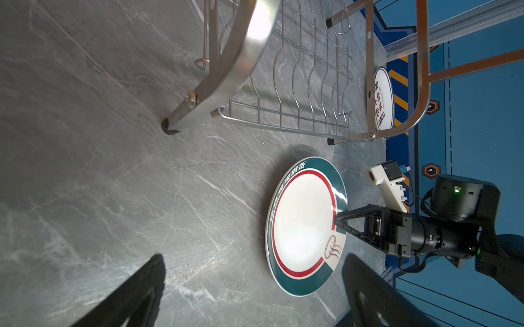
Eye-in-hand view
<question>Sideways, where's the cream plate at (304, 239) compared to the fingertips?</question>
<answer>right 3.4 in</answer>
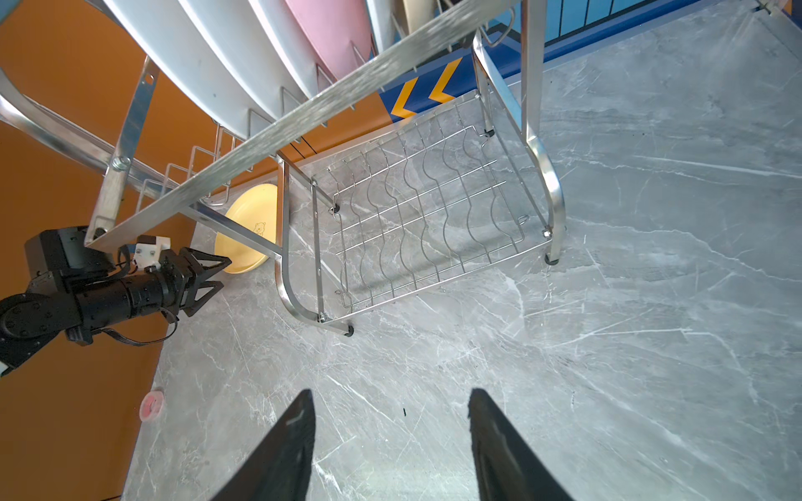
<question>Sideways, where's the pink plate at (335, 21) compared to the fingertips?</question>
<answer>left 1.0 in</answer>
